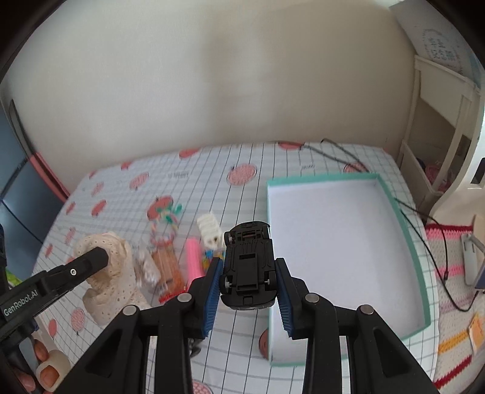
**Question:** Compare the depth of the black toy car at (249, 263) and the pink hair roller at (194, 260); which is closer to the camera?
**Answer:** It looks like the black toy car is nearer.

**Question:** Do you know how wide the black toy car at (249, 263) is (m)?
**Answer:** Looks like 0.033 meters.

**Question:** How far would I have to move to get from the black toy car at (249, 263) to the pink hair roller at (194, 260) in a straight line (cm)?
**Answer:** I'd say 18.0 centimeters.

